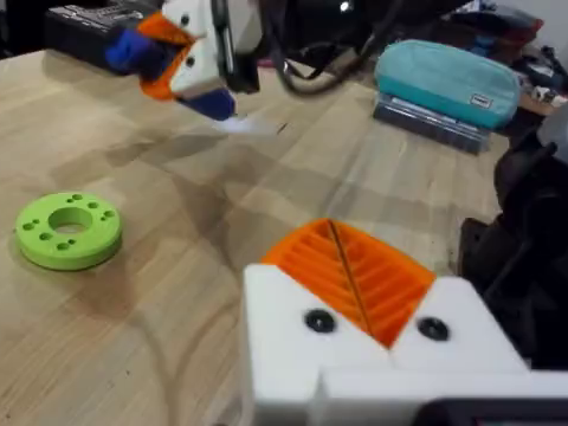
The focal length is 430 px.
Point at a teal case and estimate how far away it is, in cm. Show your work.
Pixel: (437, 76)
Edges: (438, 111), (460, 50)
Apparent span = √((460 − 438)² + (111 − 50)²) = 65 px
Actual span ≈ 11.6 cm
Distance from the camera = focal length × actual span / apparent span = 430 × 11.6 / 65 = 76.7 cm
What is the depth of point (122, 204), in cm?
44.7
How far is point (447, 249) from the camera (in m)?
0.498
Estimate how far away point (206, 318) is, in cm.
35.2
